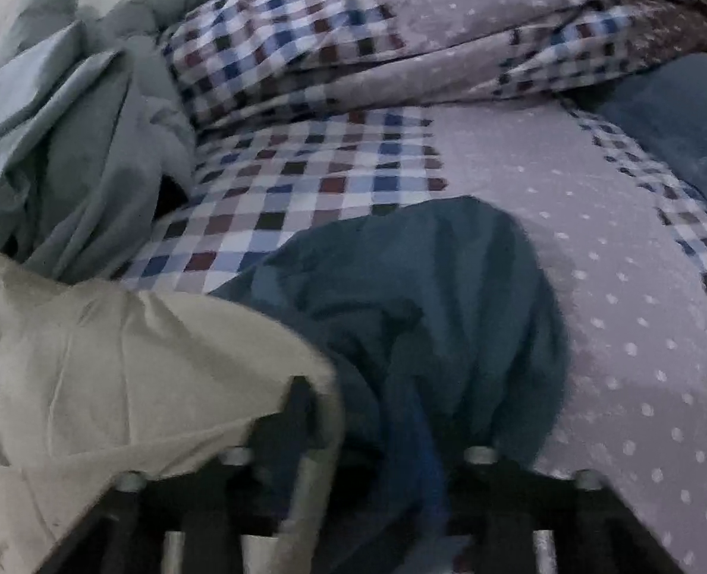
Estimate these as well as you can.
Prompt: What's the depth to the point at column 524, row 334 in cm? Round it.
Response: 17 cm

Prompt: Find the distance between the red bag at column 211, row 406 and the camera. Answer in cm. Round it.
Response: red bag not visible

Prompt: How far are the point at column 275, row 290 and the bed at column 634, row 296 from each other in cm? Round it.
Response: 26 cm

